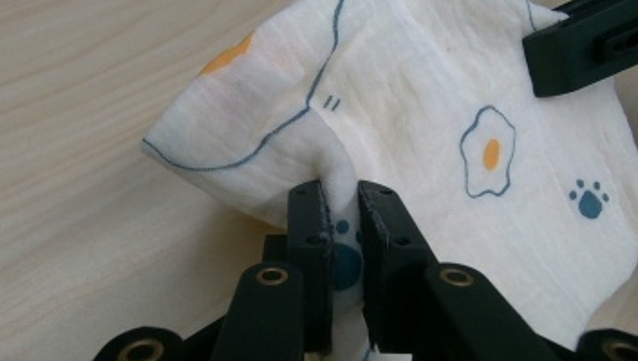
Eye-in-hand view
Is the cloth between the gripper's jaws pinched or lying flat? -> pinched
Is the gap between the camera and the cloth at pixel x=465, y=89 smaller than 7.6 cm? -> No.
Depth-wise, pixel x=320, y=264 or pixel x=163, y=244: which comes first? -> pixel x=320, y=264
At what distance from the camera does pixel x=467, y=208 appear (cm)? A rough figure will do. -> 12
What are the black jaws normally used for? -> gripping and picking things up
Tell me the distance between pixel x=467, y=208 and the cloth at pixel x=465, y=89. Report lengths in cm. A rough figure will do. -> 4
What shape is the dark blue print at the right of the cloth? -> a paw print
